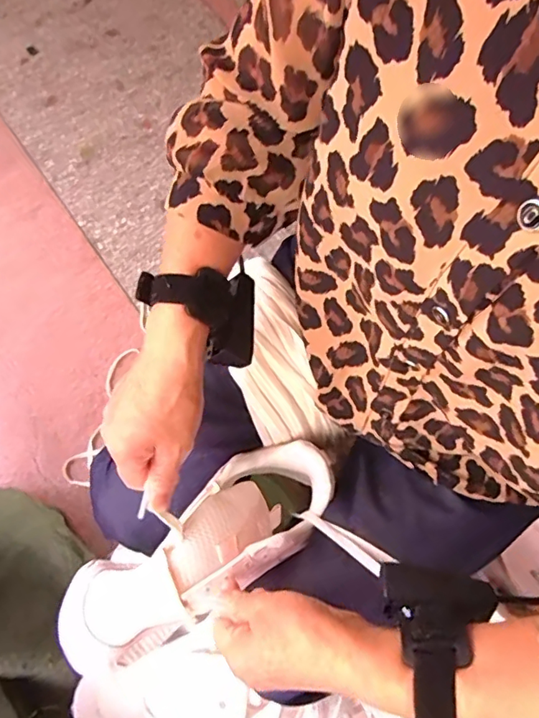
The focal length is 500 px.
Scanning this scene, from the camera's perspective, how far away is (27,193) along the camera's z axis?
1.028 m

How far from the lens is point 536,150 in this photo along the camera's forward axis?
17.6cm

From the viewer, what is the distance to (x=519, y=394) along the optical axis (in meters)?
0.265

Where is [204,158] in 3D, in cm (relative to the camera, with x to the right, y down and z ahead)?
(-4.2, -12.8, 31.8)

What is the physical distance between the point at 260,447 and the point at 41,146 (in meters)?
0.948

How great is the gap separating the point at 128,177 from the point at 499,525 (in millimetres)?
962

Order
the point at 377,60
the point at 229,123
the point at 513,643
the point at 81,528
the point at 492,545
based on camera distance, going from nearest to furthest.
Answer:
the point at 377,60, the point at 513,643, the point at 229,123, the point at 492,545, the point at 81,528

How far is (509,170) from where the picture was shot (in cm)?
18.7

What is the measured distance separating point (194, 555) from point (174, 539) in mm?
20

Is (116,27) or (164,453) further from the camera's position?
(116,27)

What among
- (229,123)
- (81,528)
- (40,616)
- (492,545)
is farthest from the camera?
(81,528)

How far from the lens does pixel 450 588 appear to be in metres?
0.314

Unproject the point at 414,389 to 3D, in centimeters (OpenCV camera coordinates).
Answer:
(10.4, 2.2, 35.7)

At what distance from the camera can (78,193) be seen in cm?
103.9

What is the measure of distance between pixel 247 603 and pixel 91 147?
1.026 meters

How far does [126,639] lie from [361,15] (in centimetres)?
41.6

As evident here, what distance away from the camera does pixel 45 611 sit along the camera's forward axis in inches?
22.78

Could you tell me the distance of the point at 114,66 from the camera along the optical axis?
1.128 m

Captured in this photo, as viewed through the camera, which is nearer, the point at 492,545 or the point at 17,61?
the point at 492,545

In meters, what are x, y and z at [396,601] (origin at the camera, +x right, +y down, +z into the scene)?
(0.081, 0.154, 0.317)

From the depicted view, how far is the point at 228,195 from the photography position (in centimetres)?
32.8

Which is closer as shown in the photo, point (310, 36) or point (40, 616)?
point (310, 36)

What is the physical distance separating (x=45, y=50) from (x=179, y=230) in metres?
1.115
